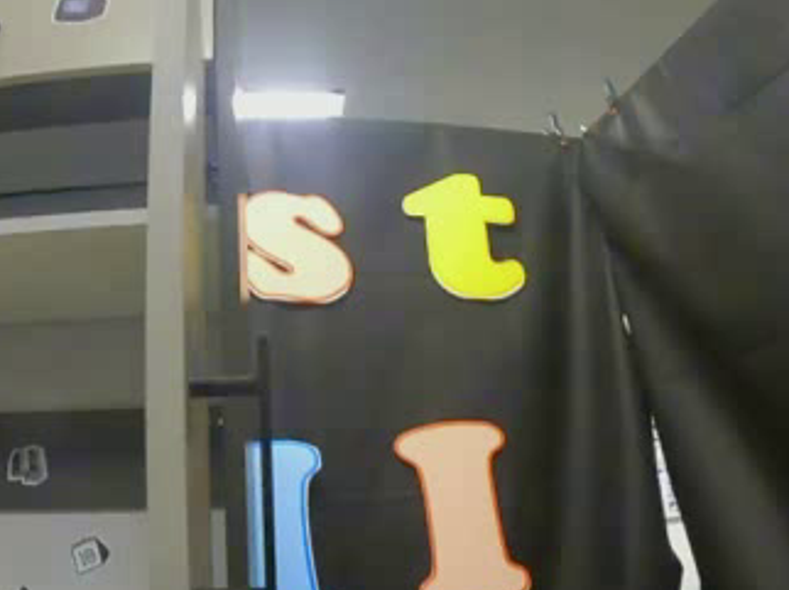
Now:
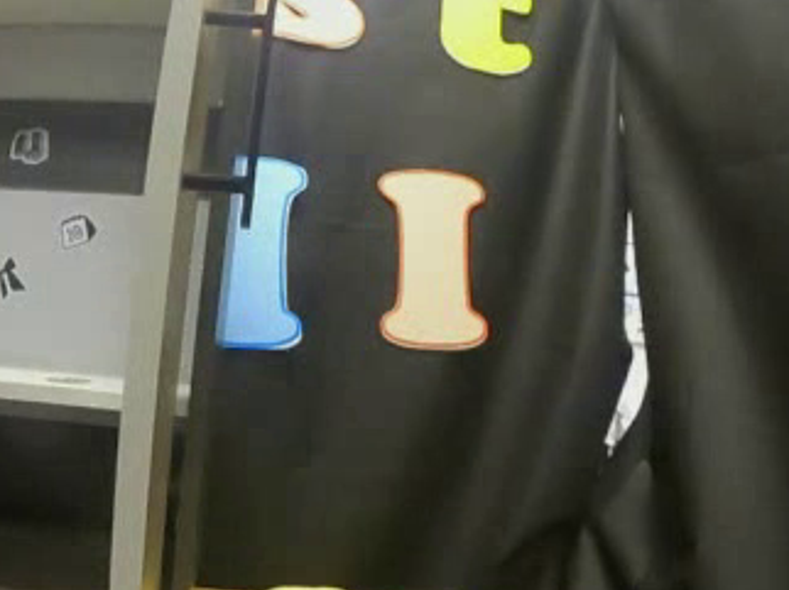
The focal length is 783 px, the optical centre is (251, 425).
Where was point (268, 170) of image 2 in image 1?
[281, 452]
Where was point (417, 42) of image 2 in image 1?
[407, 279]
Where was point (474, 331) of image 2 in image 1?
[515, 584]
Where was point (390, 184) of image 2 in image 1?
[407, 445]
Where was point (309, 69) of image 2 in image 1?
[304, 330]
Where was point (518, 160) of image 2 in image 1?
[530, 390]
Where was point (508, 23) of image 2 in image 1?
[494, 238]
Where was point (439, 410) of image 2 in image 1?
out of view
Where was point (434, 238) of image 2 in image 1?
[460, 493]
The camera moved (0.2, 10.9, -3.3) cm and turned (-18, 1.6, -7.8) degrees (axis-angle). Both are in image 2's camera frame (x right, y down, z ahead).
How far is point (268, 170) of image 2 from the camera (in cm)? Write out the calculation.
In image 1: (281, 452)
Lens distortion: too large to triangulate
Depth ≈ 94.7 cm
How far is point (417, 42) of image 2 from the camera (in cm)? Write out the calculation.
In image 1: (407, 279)
Lens distortion: too large to triangulate
Depth ≈ 104.1 cm
